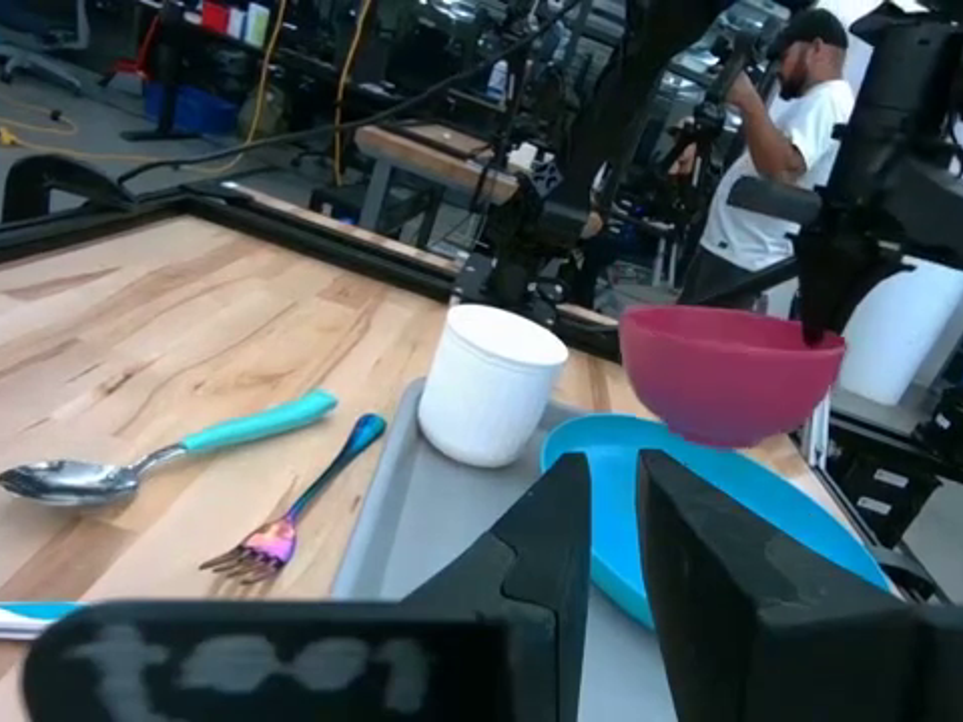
In the picture, do the jaws of the gripper sit to the left or to the right of the cup at (500,353)?
=> Right
Would a leftward move of the gripper carry it away from the teal-handled spoon at (63,482)? Reply YES or NO.
=> NO
Moving the tray at (438,500) toward the teal-handled spoon at (63,482): is that a move to the left or to the right in this view?
=> Left
For the gripper to back away from the tray at (438,500), is the correct image-space direction up or down?
=> Up
